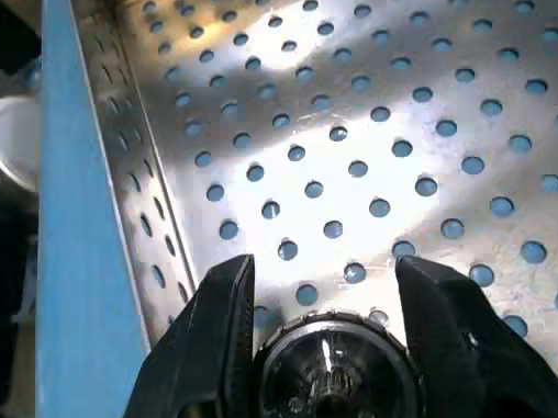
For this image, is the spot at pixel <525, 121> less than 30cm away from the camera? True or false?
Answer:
true
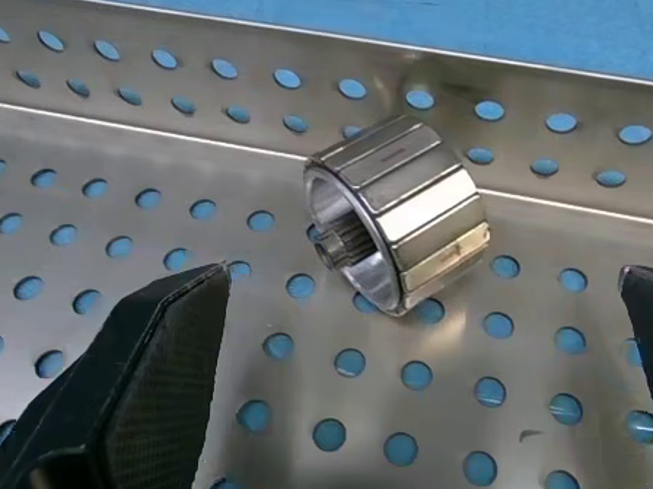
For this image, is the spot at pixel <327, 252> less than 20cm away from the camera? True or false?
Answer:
true
